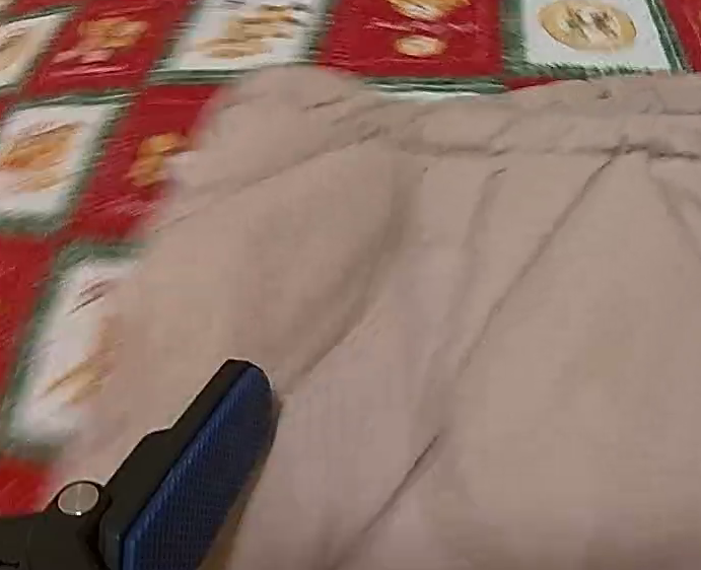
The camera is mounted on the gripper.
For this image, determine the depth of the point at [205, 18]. 33.1 cm
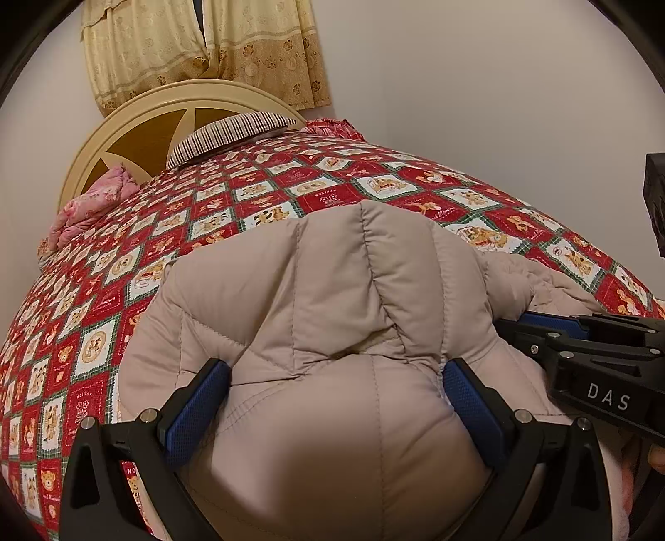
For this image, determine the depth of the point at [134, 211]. 64.7 cm
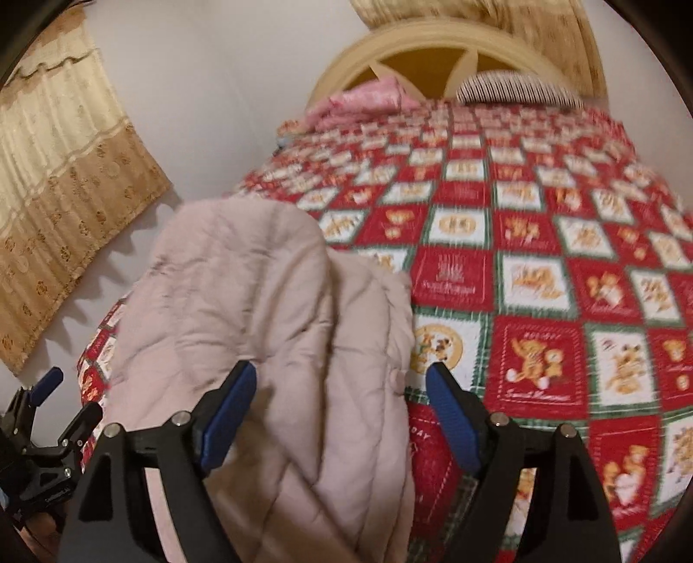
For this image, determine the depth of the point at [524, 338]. 19.1 cm
